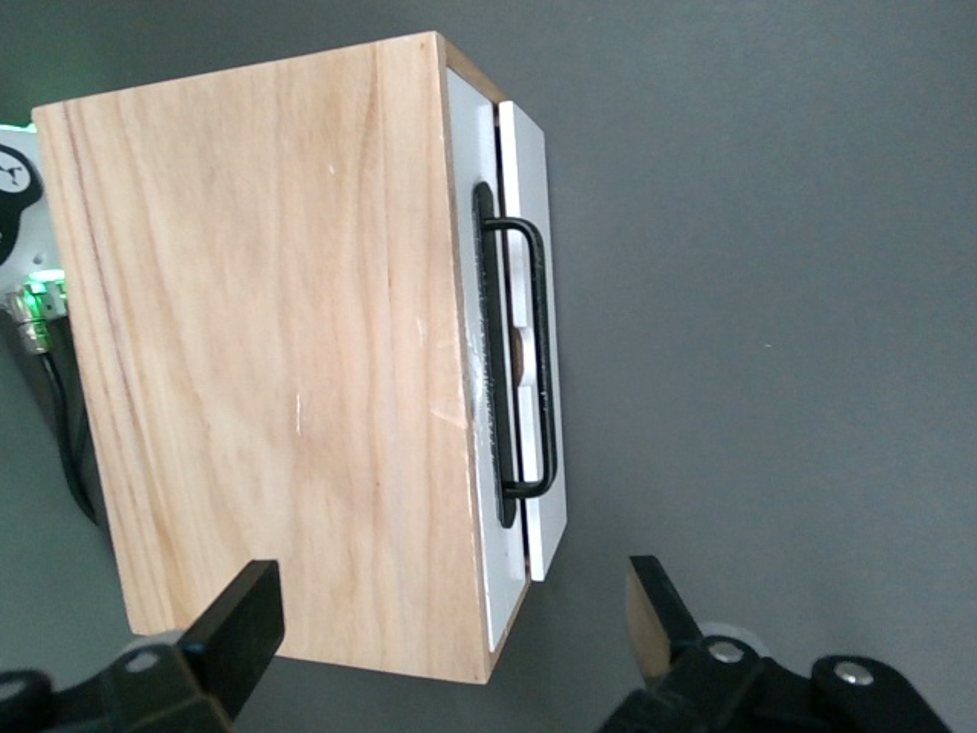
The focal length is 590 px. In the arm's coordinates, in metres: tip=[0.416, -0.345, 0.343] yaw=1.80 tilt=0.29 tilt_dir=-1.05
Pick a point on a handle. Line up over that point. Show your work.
Handle: pixel (545, 367)
Where the gripper would land: (594, 377)
Error right in the image ≈ -0.017 m
Error up in the image ≈ 0.030 m
Image right, in the arm's axes = (cos(yaw), sin(yaw)) = (cos(1.80), sin(1.80)) = (-0.227, 0.974)
Image up, in the arm's axes = (-sin(yaw), cos(yaw)) = (-0.974, -0.227)
Move = error right * image right + error up * image up = -0.017 * (-0.227, 0.974) + 0.030 * (-0.974, -0.227) = (-0.025, -0.023) m
Goal = tip + move = (0.416, -0.345) + (-0.025, -0.023) = (0.391, -0.368) m
Distance to move = sqrt((-0.025)^2 + (-0.023)^2) = 0.034 m
Already lined up (within 0.02 m)? 0.034 >= 0.02, so no
